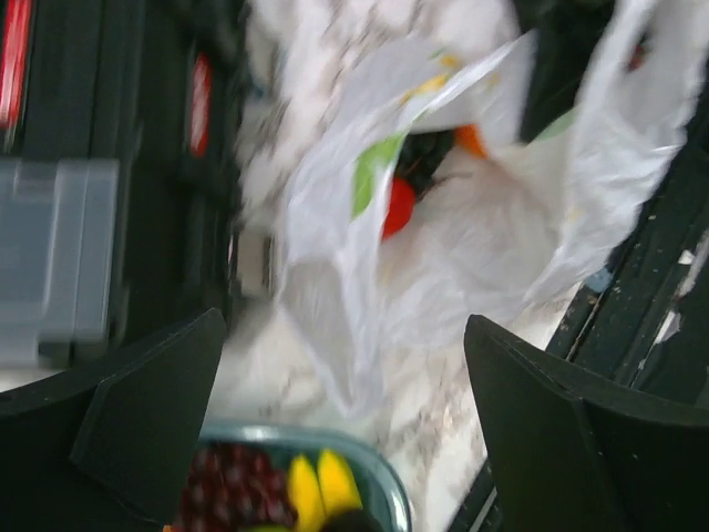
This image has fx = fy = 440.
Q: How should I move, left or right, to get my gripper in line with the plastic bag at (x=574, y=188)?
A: right
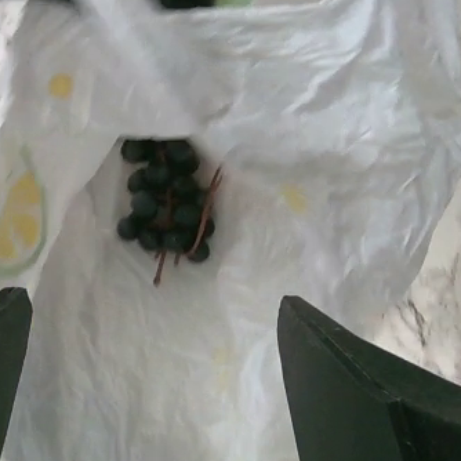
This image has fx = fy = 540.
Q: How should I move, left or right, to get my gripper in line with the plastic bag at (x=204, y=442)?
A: right
